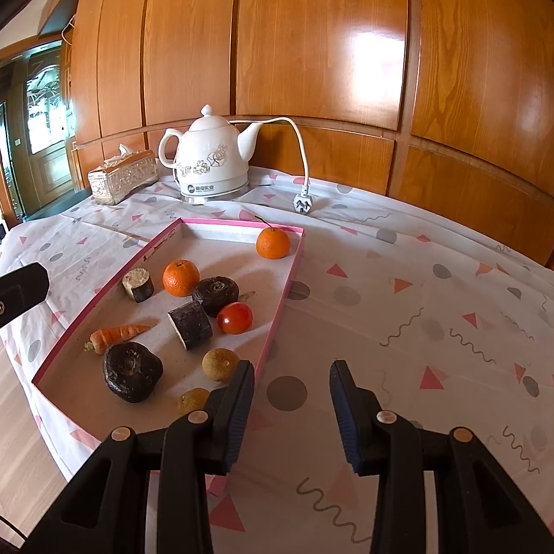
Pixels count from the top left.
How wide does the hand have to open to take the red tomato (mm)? 32 mm
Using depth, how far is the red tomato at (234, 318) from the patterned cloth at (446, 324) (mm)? 231 mm
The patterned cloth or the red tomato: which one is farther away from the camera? the patterned cloth
